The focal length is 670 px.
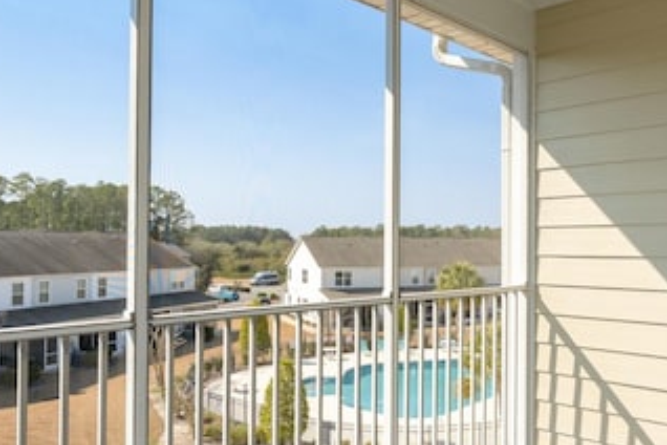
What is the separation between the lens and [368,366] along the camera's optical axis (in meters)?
3.01

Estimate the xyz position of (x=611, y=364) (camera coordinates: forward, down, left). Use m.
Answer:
(3.43, 0.76, -1.50)

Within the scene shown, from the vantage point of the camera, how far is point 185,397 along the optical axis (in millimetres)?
2316

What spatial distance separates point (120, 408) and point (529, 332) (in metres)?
2.43

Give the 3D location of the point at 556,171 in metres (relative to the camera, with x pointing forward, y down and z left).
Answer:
(3.72, -0.29, -1.29)

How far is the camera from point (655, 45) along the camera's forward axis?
3311 millimetres

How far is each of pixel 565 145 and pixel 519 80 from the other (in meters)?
0.48

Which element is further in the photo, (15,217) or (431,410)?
(431,410)

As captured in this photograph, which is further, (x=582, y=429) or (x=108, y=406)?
(x=582, y=429)

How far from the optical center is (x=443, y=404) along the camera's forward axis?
3.50 meters

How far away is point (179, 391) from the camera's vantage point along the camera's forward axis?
228 cm

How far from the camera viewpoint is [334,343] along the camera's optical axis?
9.43 feet

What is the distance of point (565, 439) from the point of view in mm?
3640

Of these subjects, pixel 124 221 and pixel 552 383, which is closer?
pixel 124 221

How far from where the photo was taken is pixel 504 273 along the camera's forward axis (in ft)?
12.6

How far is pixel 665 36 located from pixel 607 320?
1502mm

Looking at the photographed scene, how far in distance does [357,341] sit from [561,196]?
5.10 ft

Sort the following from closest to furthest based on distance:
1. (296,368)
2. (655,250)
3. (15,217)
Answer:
(15,217) < (296,368) < (655,250)

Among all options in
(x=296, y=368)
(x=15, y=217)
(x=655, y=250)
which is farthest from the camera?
(x=655, y=250)

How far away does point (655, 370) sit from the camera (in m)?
3.25

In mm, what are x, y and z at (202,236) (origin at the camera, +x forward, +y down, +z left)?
(2317, 50, 433)

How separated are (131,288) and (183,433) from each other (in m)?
0.57

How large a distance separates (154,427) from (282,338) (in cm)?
65
